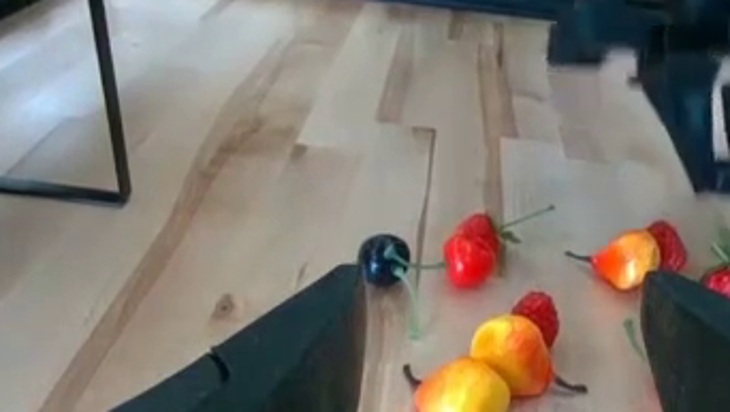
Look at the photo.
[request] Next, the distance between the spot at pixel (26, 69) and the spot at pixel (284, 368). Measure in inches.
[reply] 20 inches
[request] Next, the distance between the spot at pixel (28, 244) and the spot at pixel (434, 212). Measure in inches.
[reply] 8 inches
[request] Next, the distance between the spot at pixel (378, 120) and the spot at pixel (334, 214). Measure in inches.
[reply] 4 inches
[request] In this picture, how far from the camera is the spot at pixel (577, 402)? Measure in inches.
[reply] 11 inches
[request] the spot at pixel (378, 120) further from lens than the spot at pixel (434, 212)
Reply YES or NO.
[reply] YES
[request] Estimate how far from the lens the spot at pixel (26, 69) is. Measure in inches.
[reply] 20 inches
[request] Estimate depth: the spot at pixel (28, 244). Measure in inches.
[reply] 14 inches
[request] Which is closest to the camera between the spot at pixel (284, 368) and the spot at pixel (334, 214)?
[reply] the spot at pixel (284, 368)
